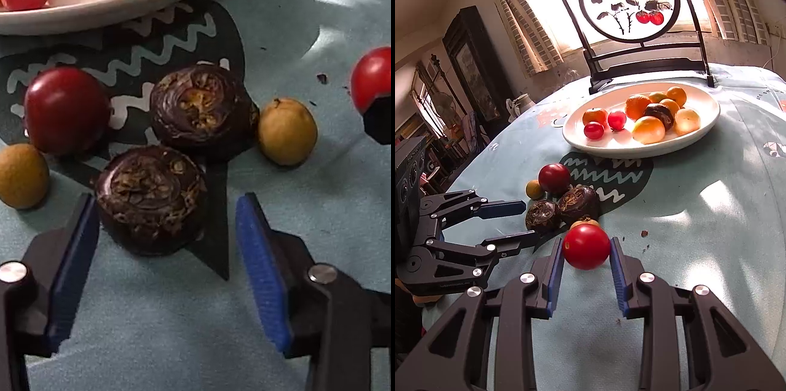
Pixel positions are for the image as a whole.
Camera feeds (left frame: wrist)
Of the point at (x=63, y=256) and the dark red plum at (x=66, y=110), the more distant from the viewpoint is the dark red plum at (x=66, y=110).
Seen from the camera, the small yellow fruit at (x=20, y=176) lies at a depth of 14cm.
With the point at (x=316, y=236) set to zero depth, the point at (x=298, y=19) sits at 6cm.
As far as I can tell, the point at (x=373, y=247) is 14cm from the camera.
The camera is separated from the point at (x=124, y=184) by 13cm.
The actual distance between the small yellow fruit at (x=20, y=176) and the dark red plum at (x=66, y=110) is close to 3cm.
